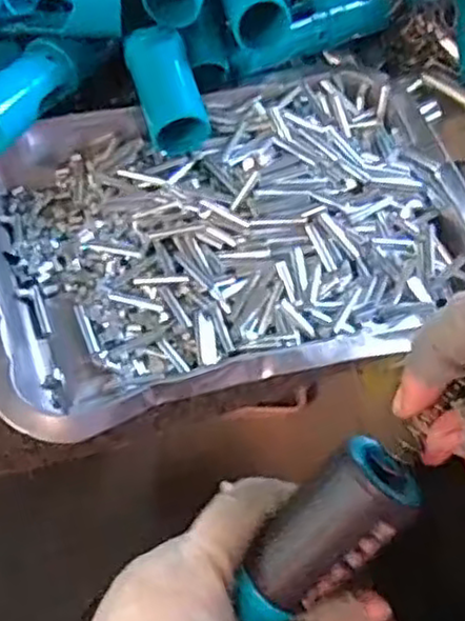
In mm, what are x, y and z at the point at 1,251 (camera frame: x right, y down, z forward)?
(-115, -30, 371)

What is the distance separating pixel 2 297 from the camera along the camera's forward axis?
0.341 m

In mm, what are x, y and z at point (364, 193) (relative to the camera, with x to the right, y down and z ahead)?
(68, -61, 384)

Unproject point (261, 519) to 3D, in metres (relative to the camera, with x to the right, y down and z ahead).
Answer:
(0.010, 0.075, 0.263)

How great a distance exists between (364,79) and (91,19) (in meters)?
0.159

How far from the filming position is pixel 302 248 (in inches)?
14.47

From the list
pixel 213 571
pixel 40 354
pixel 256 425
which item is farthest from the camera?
pixel 256 425

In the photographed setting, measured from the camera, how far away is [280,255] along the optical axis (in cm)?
36.7

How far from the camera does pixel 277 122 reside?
0.402m

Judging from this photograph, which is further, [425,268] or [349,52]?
[349,52]

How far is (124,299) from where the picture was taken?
36.2 cm

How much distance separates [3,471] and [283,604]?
172mm

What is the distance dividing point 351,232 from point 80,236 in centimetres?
13.8

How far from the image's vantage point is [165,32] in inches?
15.26

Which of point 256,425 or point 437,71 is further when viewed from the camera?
point 256,425

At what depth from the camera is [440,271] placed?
37.6 cm

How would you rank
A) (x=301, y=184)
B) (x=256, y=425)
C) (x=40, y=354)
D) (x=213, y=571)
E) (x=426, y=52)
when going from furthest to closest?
(x=256, y=425)
(x=426, y=52)
(x=301, y=184)
(x=40, y=354)
(x=213, y=571)

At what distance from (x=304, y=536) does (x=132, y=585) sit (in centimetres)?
6.3

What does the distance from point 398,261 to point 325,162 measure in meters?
0.065

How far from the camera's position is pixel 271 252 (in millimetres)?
367

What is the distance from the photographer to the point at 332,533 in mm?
247
